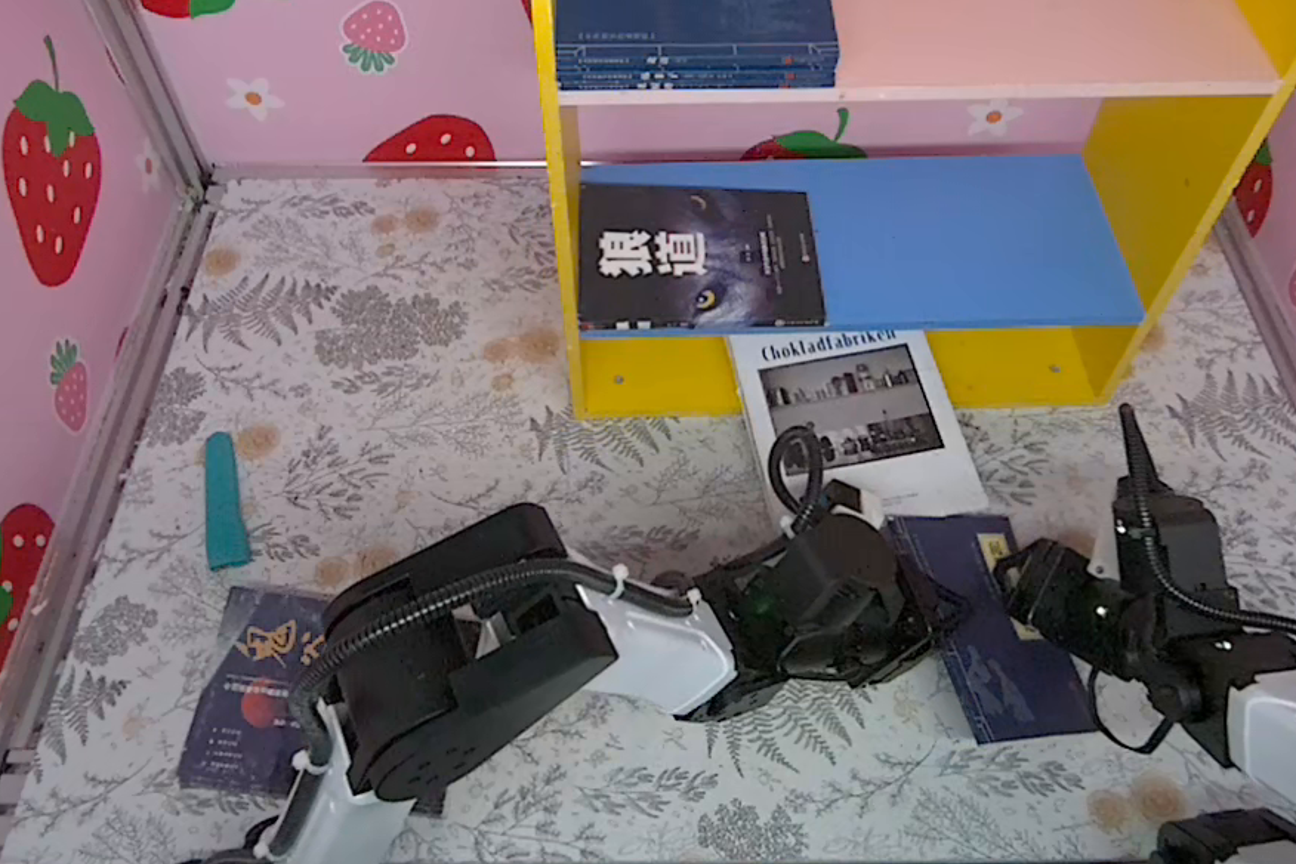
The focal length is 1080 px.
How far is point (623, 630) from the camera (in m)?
0.56
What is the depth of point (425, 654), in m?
0.50
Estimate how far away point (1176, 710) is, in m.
0.64
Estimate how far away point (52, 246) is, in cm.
100.7
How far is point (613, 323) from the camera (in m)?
0.92
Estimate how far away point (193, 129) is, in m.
1.23
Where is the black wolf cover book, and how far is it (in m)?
(656, 256), 0.954 m
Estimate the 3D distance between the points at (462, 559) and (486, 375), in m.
0.54
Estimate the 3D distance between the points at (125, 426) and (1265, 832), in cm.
100.6
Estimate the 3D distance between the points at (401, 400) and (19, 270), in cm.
35.4
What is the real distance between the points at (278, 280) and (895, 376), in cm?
64.2
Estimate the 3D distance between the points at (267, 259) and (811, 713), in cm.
72.2
